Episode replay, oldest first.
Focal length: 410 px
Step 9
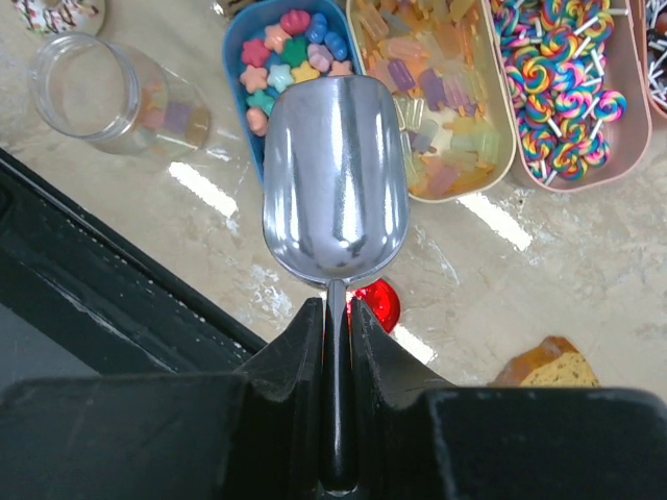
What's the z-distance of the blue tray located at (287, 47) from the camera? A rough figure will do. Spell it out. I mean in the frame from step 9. three hundred thirty-five millimetres
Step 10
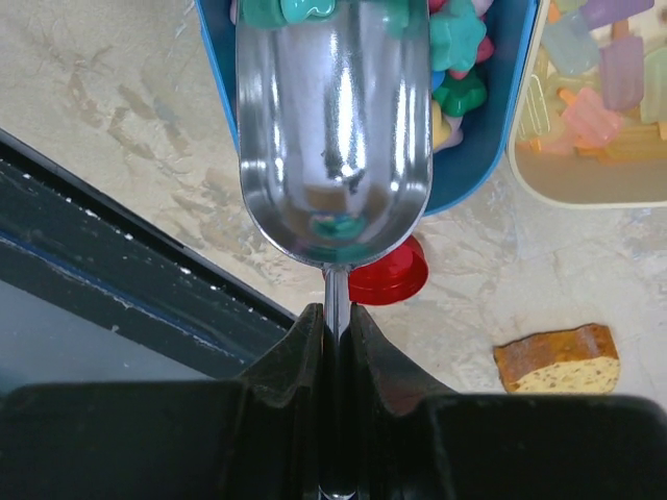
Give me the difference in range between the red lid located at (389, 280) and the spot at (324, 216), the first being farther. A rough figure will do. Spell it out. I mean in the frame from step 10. one hundred forty-five millimetres
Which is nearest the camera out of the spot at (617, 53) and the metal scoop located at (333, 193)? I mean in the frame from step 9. the metal scoop located at (333, 193)
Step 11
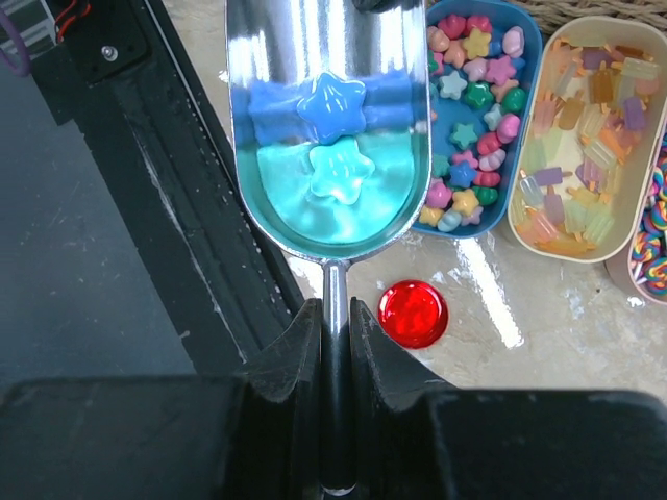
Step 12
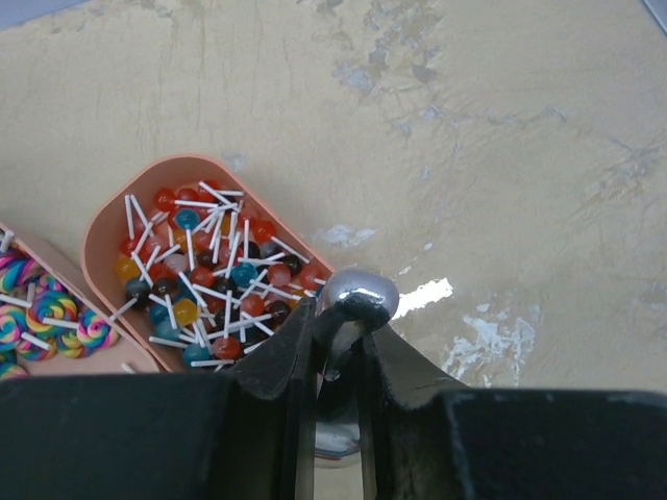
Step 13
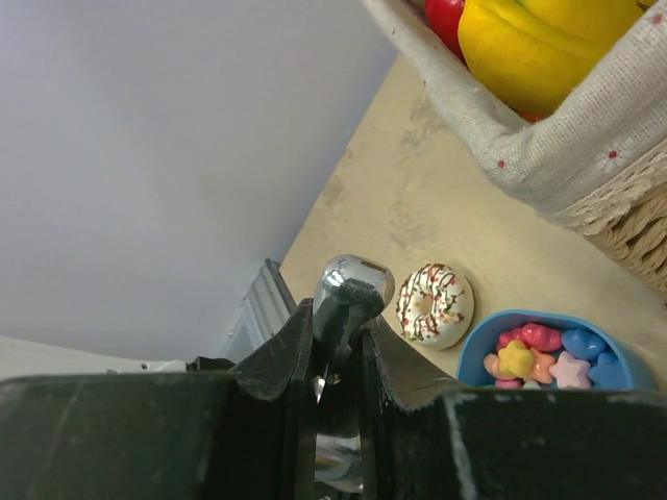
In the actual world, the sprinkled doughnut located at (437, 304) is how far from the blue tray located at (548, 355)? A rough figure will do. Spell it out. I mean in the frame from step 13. eighty-six millimetres
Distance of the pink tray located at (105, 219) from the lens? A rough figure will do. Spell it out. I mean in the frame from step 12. two hundred forty-three millimetres
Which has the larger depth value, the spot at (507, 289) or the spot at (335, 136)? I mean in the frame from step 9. the spot at (507, 289)
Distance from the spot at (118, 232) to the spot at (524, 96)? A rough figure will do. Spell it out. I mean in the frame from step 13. five hundred thirty-five millimetres
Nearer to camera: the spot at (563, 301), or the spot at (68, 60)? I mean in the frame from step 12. the spot at (563, 301)
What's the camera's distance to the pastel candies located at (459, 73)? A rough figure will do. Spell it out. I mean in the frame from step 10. one hundred fifty-two millimetres
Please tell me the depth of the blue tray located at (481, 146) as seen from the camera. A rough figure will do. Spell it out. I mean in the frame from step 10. one hundred sixty-four millimetres
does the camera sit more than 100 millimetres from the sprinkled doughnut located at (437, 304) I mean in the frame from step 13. yes
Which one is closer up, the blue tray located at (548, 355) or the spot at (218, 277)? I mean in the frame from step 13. the blue tray located at (548, 355)
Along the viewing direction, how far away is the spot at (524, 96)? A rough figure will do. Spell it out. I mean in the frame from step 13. two hundred millimetres
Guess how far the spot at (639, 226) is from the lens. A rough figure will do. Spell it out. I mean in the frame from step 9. three hundred sixty-six millimetres
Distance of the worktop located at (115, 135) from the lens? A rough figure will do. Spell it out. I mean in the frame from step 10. two hundred six millimetres
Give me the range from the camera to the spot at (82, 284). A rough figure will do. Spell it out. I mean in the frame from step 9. three hundred ninety-one millimetres
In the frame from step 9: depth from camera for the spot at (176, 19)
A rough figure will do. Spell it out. three hundred fifty-three millimetres
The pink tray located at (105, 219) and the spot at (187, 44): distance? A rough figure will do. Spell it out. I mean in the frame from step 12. one hundred sixty millimetres
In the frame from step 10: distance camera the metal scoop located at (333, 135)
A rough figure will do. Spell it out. one hundred twenty-three millimetres
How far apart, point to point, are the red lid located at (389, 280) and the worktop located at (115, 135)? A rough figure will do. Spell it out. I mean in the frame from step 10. one hundred seventy-eight millimetres
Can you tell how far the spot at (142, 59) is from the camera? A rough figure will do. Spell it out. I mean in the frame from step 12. three hundred thirteen millimetres
